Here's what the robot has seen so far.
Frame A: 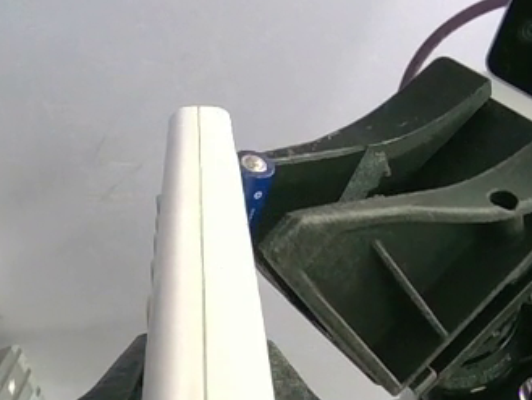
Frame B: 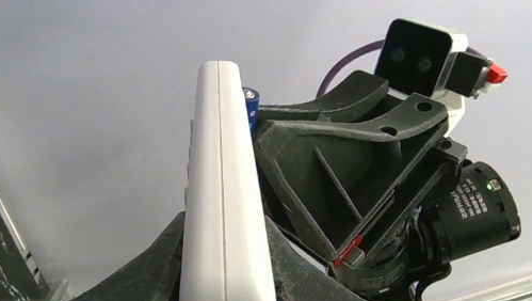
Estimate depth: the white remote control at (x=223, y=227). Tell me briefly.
Depth: 90 millimetres.
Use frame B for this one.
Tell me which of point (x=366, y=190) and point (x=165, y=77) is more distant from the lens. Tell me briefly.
The farther one is point (x=165, y=77).
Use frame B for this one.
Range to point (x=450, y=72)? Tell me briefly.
About 276 millimetres.
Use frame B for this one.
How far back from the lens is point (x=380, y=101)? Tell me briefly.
Its depth is about 260 millimetres.
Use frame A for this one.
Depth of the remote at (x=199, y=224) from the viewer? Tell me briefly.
Looks like 124 millimetres.
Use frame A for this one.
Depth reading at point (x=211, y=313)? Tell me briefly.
Somewhere near 98 millimetres.
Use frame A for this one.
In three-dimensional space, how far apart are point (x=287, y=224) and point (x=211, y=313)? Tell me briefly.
Roughly 66 millimetres.
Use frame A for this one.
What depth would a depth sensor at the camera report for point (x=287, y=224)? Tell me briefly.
About 163 millimetres from the camera.
